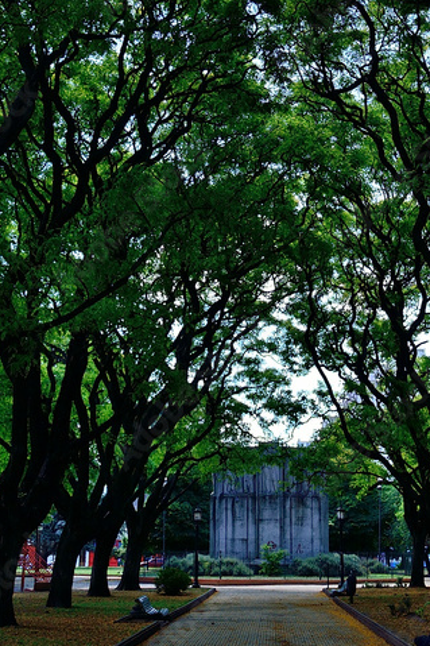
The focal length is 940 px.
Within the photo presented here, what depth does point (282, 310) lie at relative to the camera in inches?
1065

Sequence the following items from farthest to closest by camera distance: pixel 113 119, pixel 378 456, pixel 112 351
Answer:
pixel 378 456 > pixel 112 351 > pixel 113 119

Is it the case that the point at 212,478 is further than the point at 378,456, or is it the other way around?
the point at 212,478

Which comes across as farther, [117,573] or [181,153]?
[117,573]

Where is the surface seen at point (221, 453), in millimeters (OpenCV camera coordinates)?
(256, 4587, 34244)

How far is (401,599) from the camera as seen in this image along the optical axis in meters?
30.6

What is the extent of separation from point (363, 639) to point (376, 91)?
36.7 feet

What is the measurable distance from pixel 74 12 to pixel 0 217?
22.7ft

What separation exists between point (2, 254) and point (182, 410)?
33.4 ft

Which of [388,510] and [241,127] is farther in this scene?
[388,510]

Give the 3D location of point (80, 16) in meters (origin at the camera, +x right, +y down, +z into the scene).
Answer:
(-1.85, -4.17, 12.58)

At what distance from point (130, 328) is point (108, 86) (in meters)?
4.70

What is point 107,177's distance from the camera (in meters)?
18.3

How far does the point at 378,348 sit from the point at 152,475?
12198 millimetres

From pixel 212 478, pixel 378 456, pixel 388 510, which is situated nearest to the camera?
pixel 378 456

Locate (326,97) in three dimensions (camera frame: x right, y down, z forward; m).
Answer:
(2.16, -4.35, 17.82)

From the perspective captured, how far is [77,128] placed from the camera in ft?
57.6

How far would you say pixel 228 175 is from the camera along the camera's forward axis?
1858cm

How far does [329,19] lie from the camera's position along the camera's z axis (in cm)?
1596

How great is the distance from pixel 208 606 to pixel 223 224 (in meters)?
18.1

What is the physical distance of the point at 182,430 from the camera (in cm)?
3218

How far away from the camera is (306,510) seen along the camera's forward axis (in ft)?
209

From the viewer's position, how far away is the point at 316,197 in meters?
21.9
